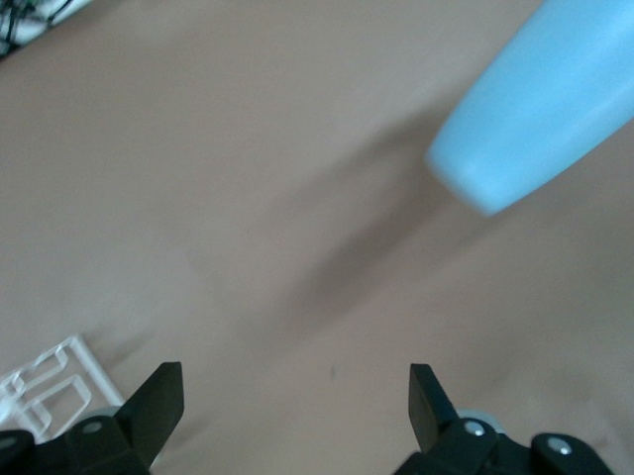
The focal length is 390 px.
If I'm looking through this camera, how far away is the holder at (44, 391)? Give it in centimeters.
The holder at (44, 391) sits about 58.3 cm away.

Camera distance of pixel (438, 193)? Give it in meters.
About 0.605 m from the camera.

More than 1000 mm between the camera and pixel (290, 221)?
no

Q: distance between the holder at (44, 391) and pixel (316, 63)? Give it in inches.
Looks like 25.8 in.

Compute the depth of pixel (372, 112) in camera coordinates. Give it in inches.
Maybe 23.5 in.

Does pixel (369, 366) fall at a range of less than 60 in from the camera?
yes

